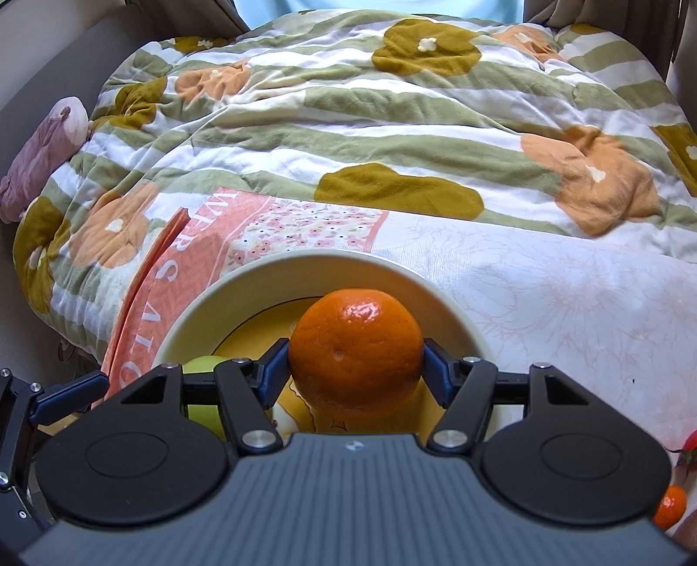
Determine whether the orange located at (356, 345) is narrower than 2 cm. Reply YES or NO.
NO
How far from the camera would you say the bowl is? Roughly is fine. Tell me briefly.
The bowl lies at roughly 19 cm from the camera.
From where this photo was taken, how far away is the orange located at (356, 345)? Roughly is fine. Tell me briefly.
From the viewpoint of this photo, the orange located at (356, 345) is 11 cm away.
